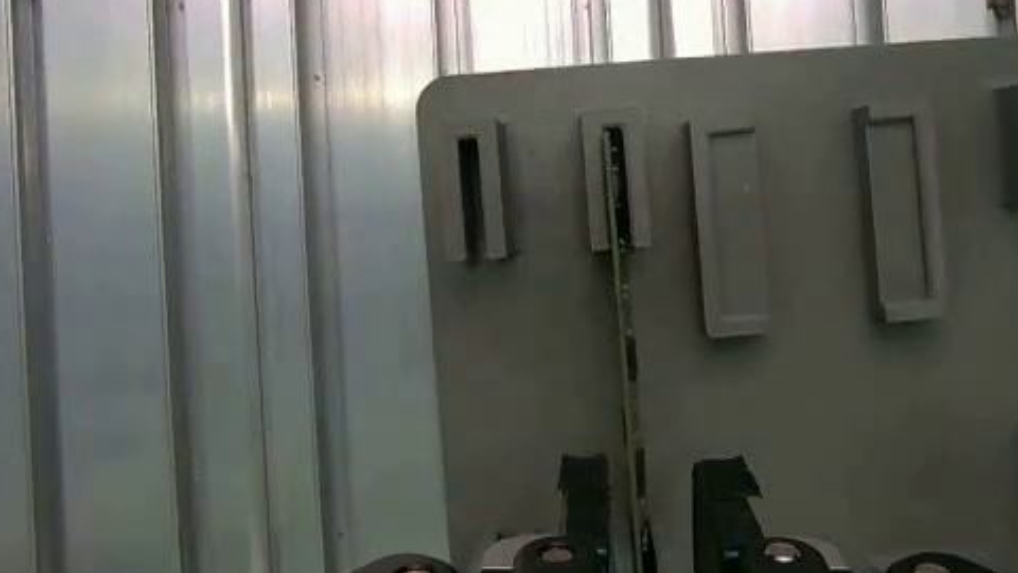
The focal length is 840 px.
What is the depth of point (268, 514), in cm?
23.4
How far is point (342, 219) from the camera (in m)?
0.237
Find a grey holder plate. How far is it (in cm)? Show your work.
Location: (859, 323)
Endpoints: (827, 51), (861, 555)
Span in the image = √((861 − 827)² + (555 − 51)²) = 505 px
Physical span ≈ 14.0 cm
Distance from the camera = focal length × physical span / span in the image = 840 × 14.0 / 505 = 23.3 cm
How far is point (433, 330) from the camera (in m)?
0.230
